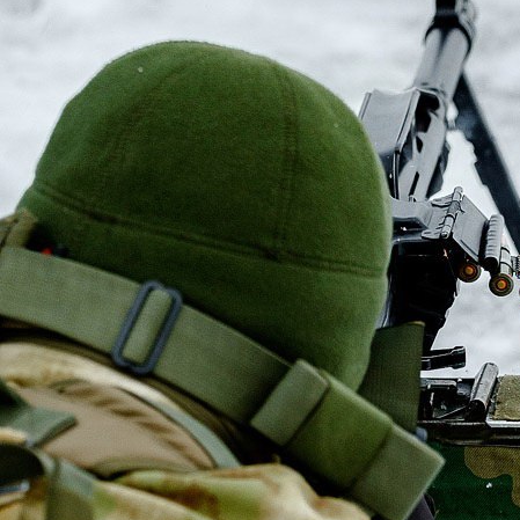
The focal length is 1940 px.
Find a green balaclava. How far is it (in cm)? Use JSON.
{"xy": [225, 197], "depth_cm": 104.5}
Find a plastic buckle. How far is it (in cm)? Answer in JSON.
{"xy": [132, 321], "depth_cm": 103.0}
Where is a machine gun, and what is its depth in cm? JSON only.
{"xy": [488, 409], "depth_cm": 156.3}
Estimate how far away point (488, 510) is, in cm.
155.6
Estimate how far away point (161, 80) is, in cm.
107.0
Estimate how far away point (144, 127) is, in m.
1.055
